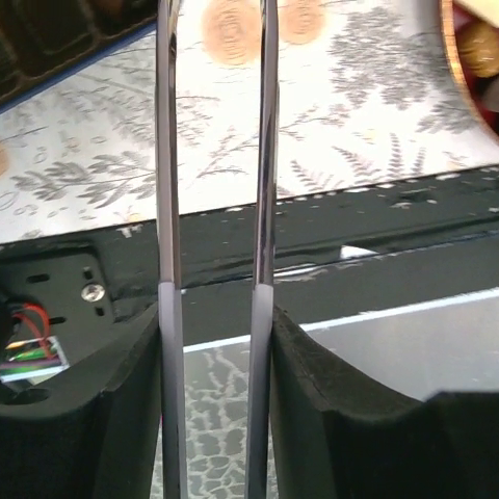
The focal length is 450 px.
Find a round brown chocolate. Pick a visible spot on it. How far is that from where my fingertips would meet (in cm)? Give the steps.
Where the fingertips would meet: at (217, 311), depth ≈ 14.9 cm
Round brown chocolate: at (482, 51), depth ≈ 27.2 cm
Forward = object depth - fingertip depth = 27.2 - 14.9 = 12.3 cm
Right of the fingertips ≈ 16.1 cm
Down from the fingertips ≈ -14.4 cm
Total distance = sqrt(forward^2 + right^2 + down^2) = sqrt(12.3^2 + 16.1^2 + (-14.4)^2) = 24.9 cm
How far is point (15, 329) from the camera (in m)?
0.329
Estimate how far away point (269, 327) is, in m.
0.118
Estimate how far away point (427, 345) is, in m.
0.424
